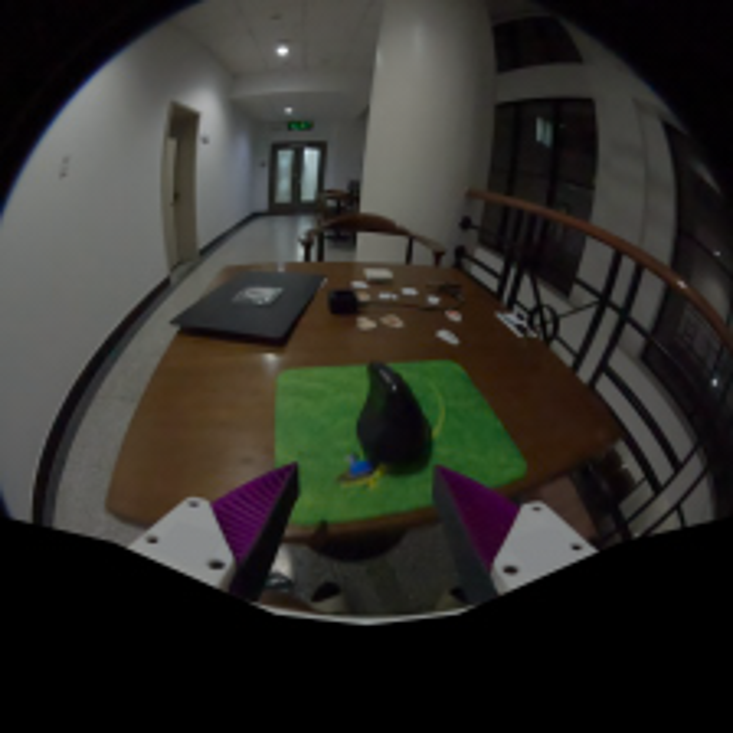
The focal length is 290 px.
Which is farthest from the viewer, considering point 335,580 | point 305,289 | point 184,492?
point 335,580

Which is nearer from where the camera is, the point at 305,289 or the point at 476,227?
the point at 305,289

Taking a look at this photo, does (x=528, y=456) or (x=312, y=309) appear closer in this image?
(x=528, y=456)

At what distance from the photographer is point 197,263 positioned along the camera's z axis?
307.8 centimetres

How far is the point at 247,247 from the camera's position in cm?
368.2

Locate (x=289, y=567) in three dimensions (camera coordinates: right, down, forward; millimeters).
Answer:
(-251, 657, 731)

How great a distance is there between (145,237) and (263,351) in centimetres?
249.7

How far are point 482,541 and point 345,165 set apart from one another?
7.005m

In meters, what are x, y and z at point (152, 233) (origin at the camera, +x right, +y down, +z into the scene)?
(-1.963, -1.202, 1.825)

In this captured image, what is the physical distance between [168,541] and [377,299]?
56.4 centimetres

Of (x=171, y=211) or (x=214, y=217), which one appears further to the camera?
(x=214, y=217)

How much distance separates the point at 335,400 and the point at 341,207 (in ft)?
15.137

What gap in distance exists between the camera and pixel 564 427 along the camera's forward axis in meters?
0.320

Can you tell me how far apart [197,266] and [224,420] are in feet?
11.636

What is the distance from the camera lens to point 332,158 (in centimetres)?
519.4

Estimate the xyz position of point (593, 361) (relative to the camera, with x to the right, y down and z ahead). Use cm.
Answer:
(241.3, -4.1, 232.3)

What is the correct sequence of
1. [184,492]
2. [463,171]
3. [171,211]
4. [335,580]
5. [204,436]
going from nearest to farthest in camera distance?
1. [184,492]
2. [204,436]
3. [335,580]
4. [463,171]
5. [171,211]

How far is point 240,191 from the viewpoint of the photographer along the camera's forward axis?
14.732 feet

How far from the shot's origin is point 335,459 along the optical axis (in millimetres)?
263

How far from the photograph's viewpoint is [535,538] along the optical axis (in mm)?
73

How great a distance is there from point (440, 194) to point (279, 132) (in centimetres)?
581.6

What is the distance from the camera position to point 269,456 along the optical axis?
0.258 metres

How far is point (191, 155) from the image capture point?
214.8 centimetres
